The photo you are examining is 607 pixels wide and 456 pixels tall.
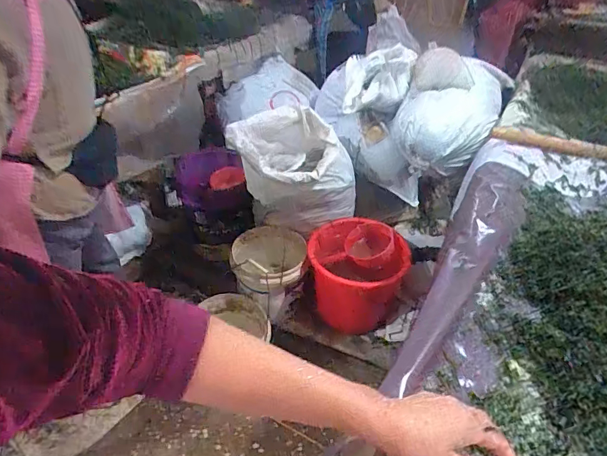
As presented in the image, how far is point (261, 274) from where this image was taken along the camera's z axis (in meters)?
1.421

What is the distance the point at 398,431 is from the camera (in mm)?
374

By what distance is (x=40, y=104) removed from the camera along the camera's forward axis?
33.88 inches

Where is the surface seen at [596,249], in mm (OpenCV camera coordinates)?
(576, 43, 846)

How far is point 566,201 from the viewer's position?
44.63 inches

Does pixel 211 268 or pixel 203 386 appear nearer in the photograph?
pixel 203 386

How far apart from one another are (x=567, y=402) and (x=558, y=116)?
1297 mm

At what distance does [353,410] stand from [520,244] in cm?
71.4

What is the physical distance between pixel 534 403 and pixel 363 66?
1.492 meters

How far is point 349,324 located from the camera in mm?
1562

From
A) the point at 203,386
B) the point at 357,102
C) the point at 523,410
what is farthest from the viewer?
the point at 357,102

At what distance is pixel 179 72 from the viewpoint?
1504 mm

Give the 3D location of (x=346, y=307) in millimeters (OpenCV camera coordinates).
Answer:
(155, 283, 1533)

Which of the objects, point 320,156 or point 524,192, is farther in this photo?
point 320,156

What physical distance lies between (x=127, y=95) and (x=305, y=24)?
102.8 centimetres

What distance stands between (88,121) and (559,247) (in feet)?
3.861

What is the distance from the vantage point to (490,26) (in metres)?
2.298

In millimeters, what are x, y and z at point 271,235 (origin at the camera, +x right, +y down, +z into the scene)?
(-122, 27, 1621)

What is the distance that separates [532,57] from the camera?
7.308 feet

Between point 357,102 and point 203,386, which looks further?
point 357,102

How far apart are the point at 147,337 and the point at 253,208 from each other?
121.1 centimetres

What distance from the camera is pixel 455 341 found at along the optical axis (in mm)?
733

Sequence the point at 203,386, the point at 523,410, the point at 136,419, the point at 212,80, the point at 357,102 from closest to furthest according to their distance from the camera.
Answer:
the point at 203,386
the point at 523,410
the point at 136,419
the point at 357,102
the point at 212,80
